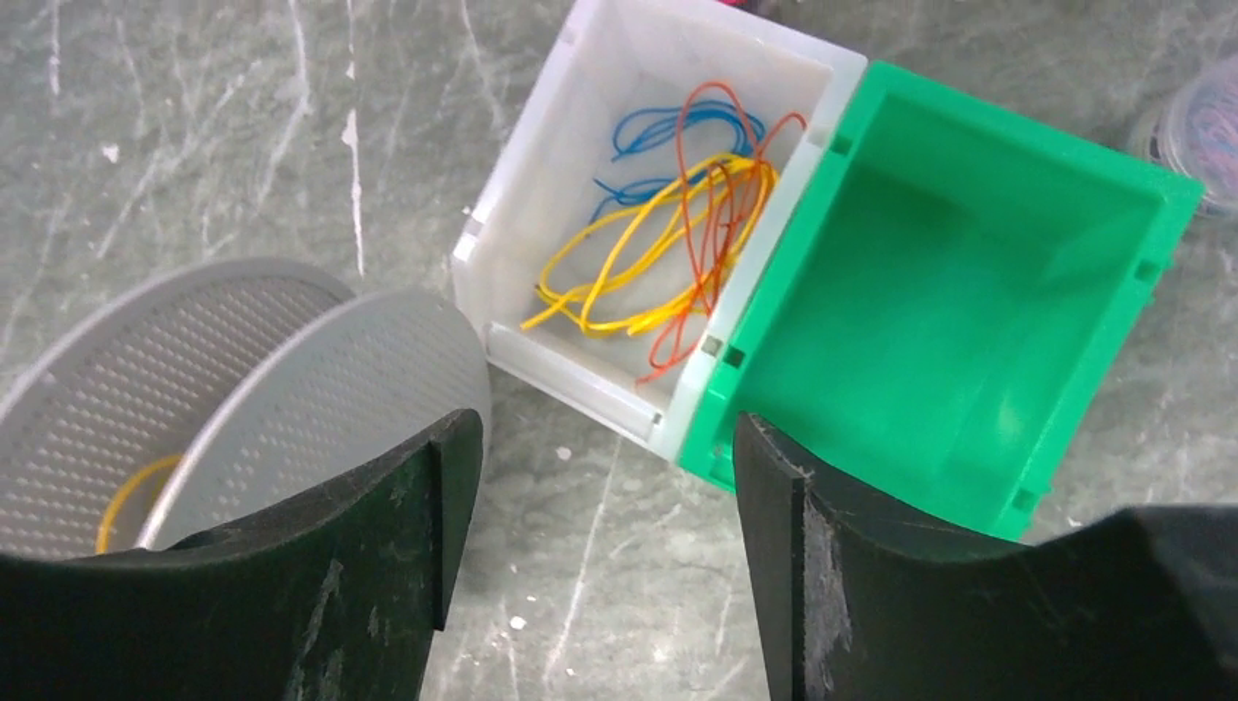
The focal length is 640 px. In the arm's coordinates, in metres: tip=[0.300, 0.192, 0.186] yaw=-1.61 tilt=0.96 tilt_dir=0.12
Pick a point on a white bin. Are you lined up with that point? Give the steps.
White bin: at (638, 50)
Going straight down, the gripper lands at: (680, 411)
Offset right in the picture ≈ -0.023 m
Offset up in the picture ≈ 0.170 m
Picture right, in the arm's axes = (cos(yaw), sin(yaw)) = (cos(-1.61), sin(-1.61)) = (-0.039, -0.999)
Picture up, in the arm's axes = (-sin(yaw), cos(yaw)) = (0.999, -0.039)
Move = offset right · picture right + offset up · picture up = -0.023 · (-0.039, -0.999) + 0.170 · (0.999, -0.039) = (0.171, 0.016) m
Target = tip + move = (0.300, 0.192) + (0.171, 0.016) = (0.471, 0.208) m
Length of the move = √(0.171² + 0.016²) = 0.172 m
Lined up (within 0.02 m)? 0.172 ≥ 0.02, so no
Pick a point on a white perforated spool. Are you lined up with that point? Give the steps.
White perforated spool: at (105, 409)
Going straight down, the gripper lands at: (680, 411)
Offset right in the picture ≈ -0.164 m
Offset up in the picture ≈ 0.003 m
Picture right, in the arm's axes = (cos(yaw), sin(yaw)) = (cos(-1.61), sin(-1.61)) = (-0.039, -0.999)
Picture up, in the arm's axes = (-sin(yaw), cos(yaw)) = (0.999, -0.039)
Move = offset right · picture right + offset up · picture up = -0.164 · (-0.039, -0.999) + 0.003 · (0.999, -0.039) = (0.009, 0.164) m
Target = tip + move = (0.300, 0.192) + (0.009, 0.164) = (0.309, 0.356) m
Length of the move = √(0.009² + 0.164²) = 0.164 m
Lined up (within 0.02 m)? 0.164 ≥ 0.02, so no
